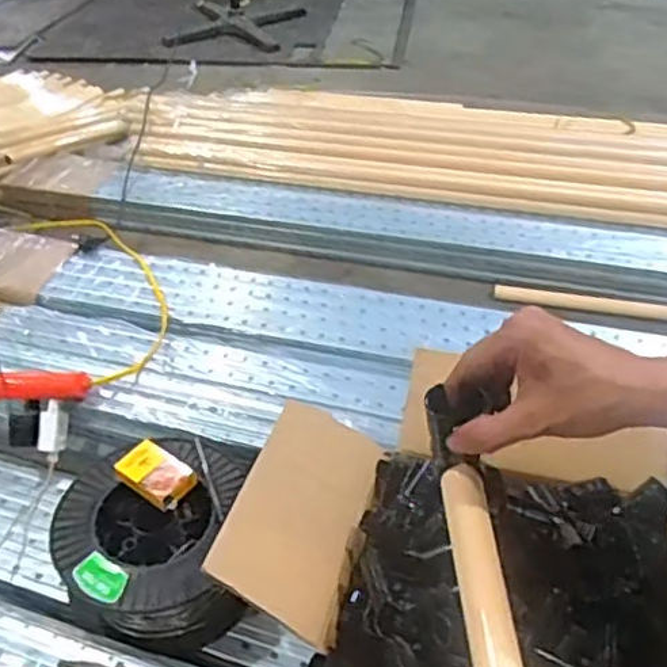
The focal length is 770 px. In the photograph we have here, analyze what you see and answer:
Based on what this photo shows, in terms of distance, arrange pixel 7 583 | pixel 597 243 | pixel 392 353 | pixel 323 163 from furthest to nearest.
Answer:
1. pixel 323 163
2. pixel 597 243
3. pixel 392 353
4. pixel 7 583

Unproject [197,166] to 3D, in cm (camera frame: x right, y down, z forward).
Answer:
(-30.9, -38.0, 171.6)

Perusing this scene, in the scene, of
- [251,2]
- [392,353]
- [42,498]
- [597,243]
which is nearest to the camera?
[42,498]

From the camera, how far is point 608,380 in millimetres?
463

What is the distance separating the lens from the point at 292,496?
857 mm

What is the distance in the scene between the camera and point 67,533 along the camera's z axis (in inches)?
36.09

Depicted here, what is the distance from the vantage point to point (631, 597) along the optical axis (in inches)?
29.90

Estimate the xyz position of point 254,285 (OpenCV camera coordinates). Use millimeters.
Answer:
(-147, -89, 1417)

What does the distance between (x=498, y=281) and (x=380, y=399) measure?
45.6 cm

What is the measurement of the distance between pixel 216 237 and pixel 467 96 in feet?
2.91

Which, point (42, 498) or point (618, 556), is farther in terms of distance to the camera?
point (42, 498)

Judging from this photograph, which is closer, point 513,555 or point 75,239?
point 513,555

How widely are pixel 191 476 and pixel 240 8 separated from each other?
210.5 cm

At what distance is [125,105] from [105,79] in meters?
0.62

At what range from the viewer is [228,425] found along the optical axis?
1072 millimetres

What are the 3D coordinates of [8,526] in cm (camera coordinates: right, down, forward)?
(-43.7, 26.0, 103.3)

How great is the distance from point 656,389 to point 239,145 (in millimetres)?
1403

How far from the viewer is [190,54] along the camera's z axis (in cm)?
243.3

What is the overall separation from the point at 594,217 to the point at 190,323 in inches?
31.91

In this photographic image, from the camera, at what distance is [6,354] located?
1180mm

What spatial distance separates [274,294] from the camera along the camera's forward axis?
139.5 cm

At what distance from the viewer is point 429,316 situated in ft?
4.41

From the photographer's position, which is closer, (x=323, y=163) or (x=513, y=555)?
(x=513, y=555)
